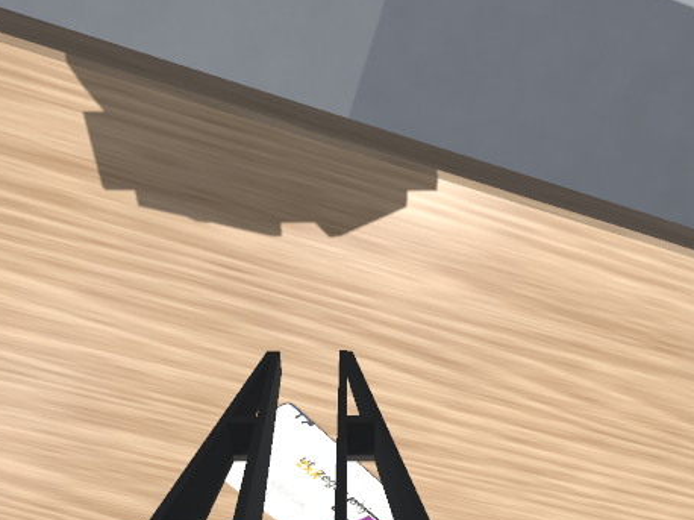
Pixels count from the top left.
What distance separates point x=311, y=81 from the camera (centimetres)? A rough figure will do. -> 74 centimetres
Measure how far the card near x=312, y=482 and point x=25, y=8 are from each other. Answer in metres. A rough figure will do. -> 0.78 metres
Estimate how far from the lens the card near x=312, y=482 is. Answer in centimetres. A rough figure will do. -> 23 centimetres
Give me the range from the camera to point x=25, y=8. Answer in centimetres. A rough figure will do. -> 70 centimetres
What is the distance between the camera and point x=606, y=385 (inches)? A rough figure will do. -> 8 inches
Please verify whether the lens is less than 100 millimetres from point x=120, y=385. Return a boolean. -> false
